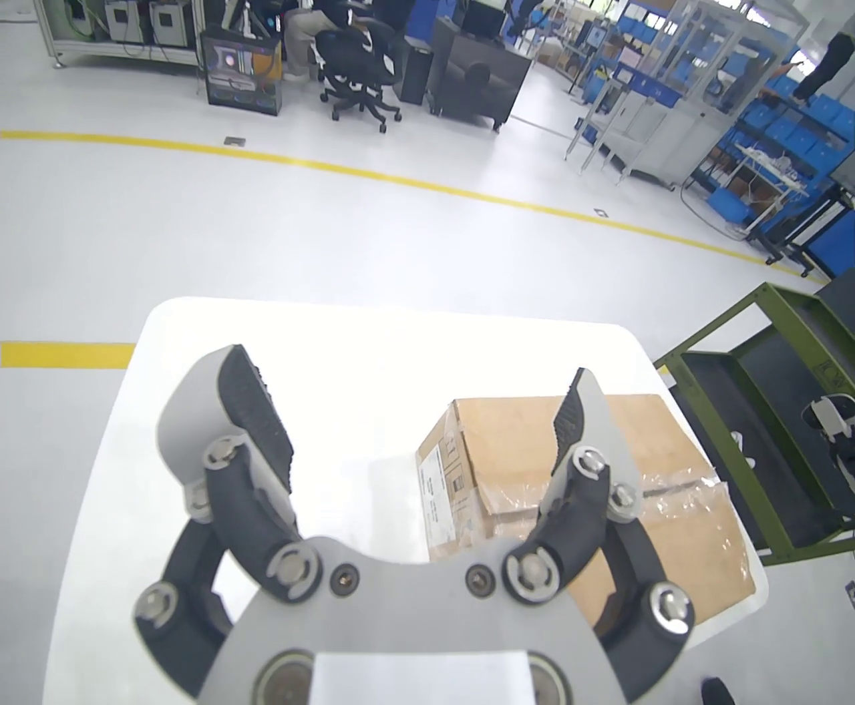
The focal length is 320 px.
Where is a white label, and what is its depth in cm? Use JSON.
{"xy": [431, 478], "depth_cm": 39.5}
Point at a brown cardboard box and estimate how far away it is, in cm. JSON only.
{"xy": [488, 458], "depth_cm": 30.2}
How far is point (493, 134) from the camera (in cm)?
315.7
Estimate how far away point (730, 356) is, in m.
1.137
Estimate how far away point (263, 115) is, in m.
2.158
